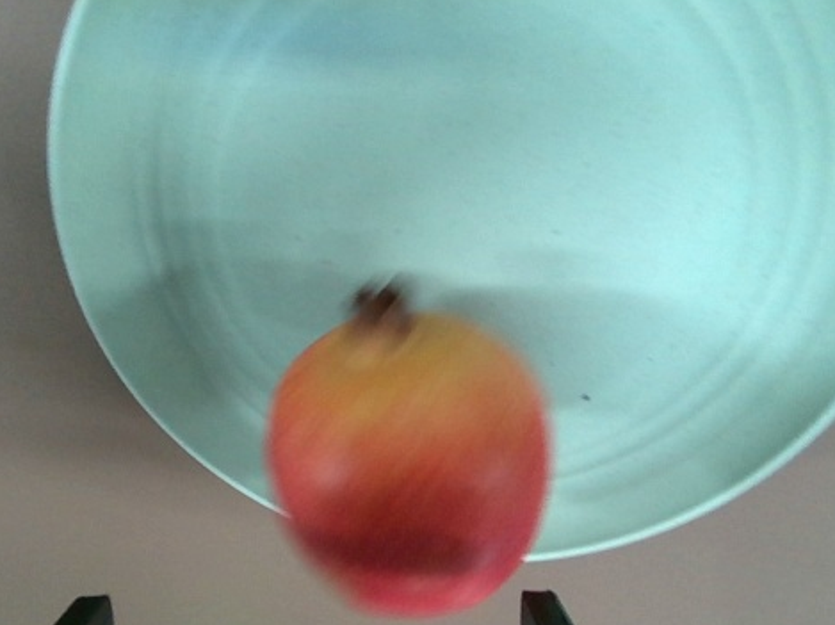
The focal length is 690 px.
I need to move sideways to line up with the pale green plate at (638,152), and the move is 85mm right.
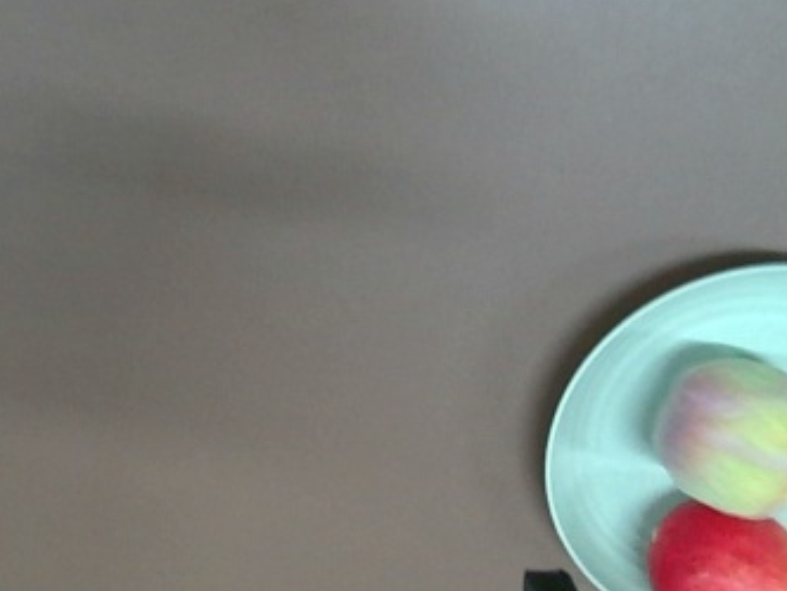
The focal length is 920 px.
I need to move sideways to line up with the yellow-green fruit at (738,428), and the move is 212mm right.
